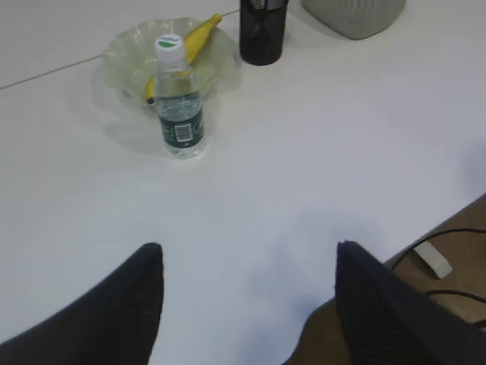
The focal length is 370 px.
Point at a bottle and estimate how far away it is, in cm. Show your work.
Location: (178, 96)
Opposite edges: (155, 98), (200, 94)
Size in pixels = sqrt((200 - 155)^2 + (98 - 94)^2) = 45 px
Actual size: about 5.7 cm
Distance from the camera = focal length * actual size / size in pixels = 370 * 5.7 / 45 = 46.9 cm
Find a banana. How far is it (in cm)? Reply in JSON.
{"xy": [194, 41], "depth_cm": 63.3}
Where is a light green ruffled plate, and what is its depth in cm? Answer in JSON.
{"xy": [129, 57], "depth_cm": 63.9}
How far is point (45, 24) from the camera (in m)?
0.749
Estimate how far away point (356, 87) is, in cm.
64.1
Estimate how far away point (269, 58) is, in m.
0.672
